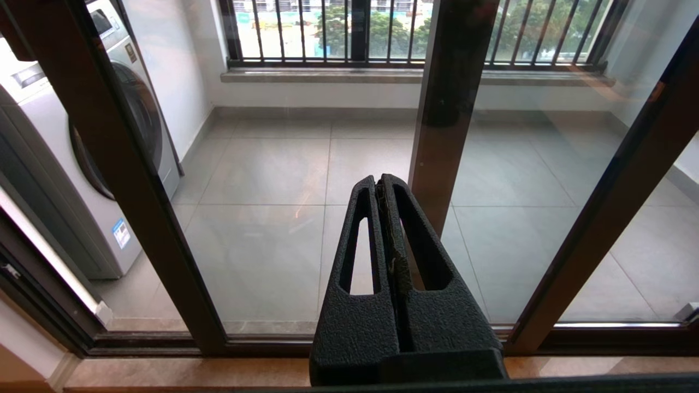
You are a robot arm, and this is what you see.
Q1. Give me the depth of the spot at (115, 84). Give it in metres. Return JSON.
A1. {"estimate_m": 0.505}

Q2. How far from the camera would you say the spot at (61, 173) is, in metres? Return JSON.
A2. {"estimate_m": 0.943}

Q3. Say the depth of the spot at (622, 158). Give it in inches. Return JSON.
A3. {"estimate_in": 19.9}

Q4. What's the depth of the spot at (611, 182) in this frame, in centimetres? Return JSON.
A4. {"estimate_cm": 53.0}

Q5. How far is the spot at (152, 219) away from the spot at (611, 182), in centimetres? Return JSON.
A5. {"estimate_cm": 78.8}

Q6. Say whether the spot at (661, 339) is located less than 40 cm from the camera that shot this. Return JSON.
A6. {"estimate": false}

